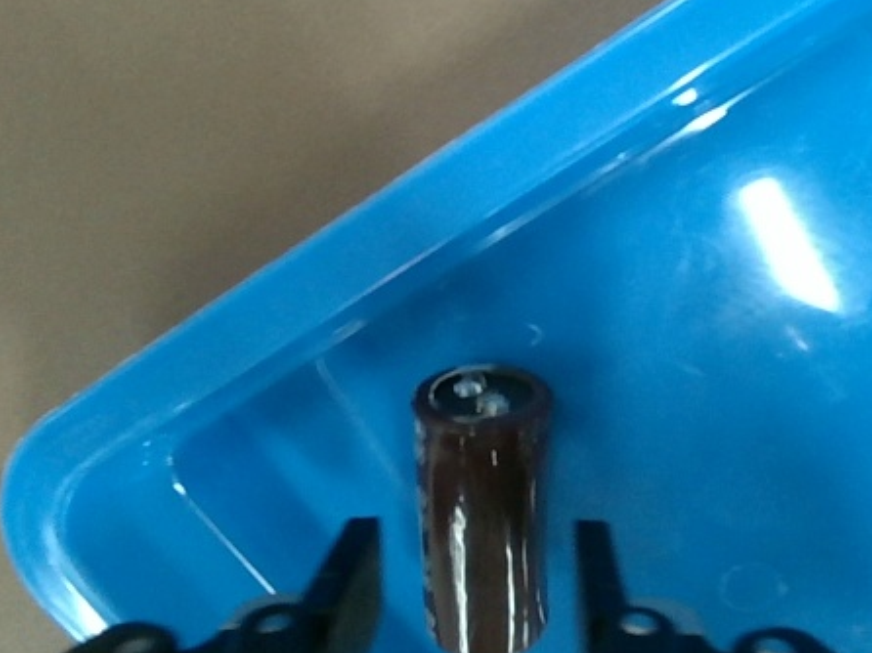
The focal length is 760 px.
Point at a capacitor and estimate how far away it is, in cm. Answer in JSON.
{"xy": [483, 515], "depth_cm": 14.3}
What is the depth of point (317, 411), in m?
0.180
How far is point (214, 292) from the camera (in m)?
0.174
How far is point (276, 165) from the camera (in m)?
0.164
